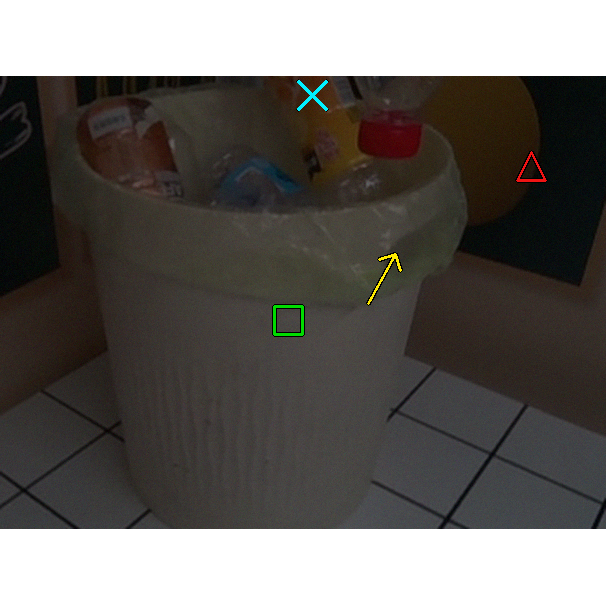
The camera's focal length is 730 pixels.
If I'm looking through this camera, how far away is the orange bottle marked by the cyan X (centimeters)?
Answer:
Approximately 55.7 cm.
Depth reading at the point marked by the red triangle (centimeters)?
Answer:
Estimated at 72.8 cm.
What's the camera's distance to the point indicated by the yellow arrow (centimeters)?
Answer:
Estimated at 43.5 cm.
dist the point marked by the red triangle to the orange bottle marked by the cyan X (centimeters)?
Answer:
The distance is about 27.5 cm.
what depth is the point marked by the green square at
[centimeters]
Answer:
The camera is 43.8 cm from the point marked by the green square.
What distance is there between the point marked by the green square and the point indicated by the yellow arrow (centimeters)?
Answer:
roughly 7.5 cm
